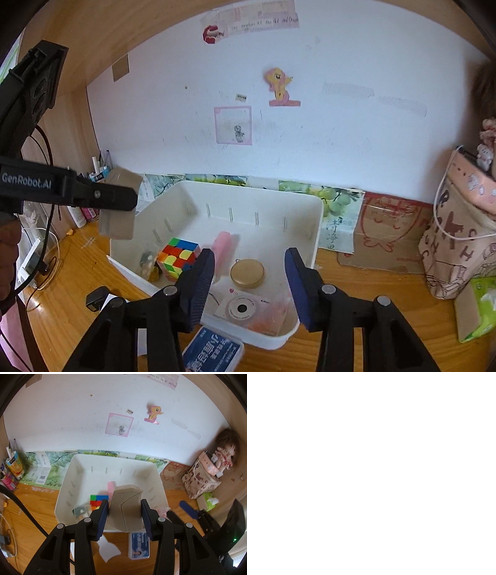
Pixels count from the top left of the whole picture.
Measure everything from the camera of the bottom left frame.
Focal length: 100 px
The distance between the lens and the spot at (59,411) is 18.1 cm.
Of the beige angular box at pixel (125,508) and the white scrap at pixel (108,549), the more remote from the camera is the white scrap.
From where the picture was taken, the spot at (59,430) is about 22.7 cm away.
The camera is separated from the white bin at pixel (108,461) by 34.3 cm.
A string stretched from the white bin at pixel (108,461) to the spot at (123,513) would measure 26.3 cm.
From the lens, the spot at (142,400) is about 19.1 cm away.
